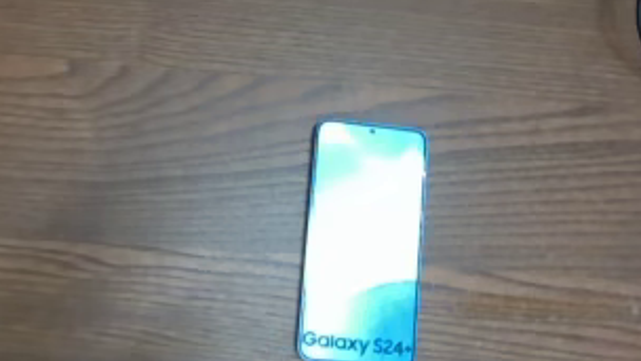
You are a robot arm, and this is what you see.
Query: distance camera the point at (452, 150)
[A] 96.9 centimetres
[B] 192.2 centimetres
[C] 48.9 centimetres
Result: [C] 48.9 centimetres
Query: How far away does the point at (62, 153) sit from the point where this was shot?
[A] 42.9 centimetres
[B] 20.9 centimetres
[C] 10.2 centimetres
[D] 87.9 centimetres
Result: [A] 42.9 centimetres
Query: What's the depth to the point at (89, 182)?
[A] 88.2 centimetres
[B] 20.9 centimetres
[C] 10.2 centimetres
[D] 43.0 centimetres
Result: [D] 43.0 centimetres
